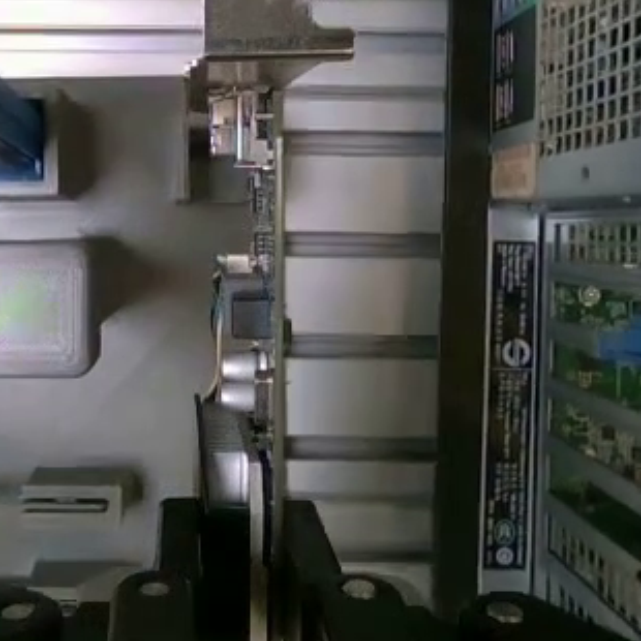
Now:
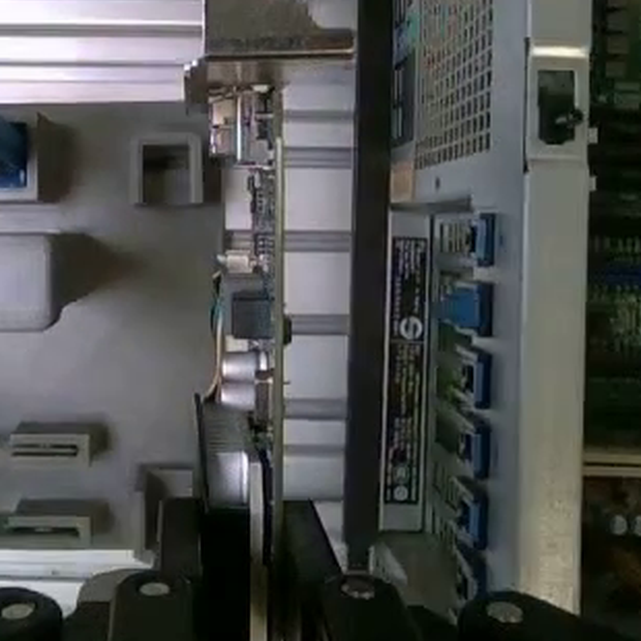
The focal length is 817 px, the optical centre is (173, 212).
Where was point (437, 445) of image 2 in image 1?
[551, 498]
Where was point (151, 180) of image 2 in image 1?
[198, 171]
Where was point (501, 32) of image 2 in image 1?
out of view
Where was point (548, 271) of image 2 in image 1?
out of view
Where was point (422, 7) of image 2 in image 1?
out of view
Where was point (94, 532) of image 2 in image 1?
hidden
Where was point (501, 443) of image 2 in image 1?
out of view
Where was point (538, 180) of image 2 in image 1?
out of view
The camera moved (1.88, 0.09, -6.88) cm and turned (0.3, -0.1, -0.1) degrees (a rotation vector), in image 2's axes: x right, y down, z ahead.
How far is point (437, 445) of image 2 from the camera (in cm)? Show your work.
Same point in image 1: (551, 498)
Lens distortion: small
With the camera's turn undone = (551, 498) rotated by (-0.3, 0.1, 0.1) degrees = (553, 504)
Shift in x = 553 - 437 = 116 px
Pixels from centre = 553 - 173 = 380 px
Depth = (focal length · move right - pixels from centre · move ahead) / shift = (817 · 1.88 - 380 · (-6.88)) / 116 = (1535.96 - (-2614.4)) / 116 = 4150.36 / 116 = 35.8 cm
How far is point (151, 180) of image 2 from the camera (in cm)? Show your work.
Same point in image 1: (198, 171)
Lens distortion: small
With the camera's turn undone = (198, 171) rotated by (-0.3, 0.1, 0.1) degrees = (199, 175)
Shift in x = 199 - 151 = 48 px
Pixels from centre = 199 - 173 = 26 px
Depth = (focal length · move right - pixels from centre · move ahead) / shift = (817 · 1.88 - 26 · (-6.88)) / 48 = (1535.96 - (-178.88)) / 48 = 1714.84 / 48 = 35.7 cm
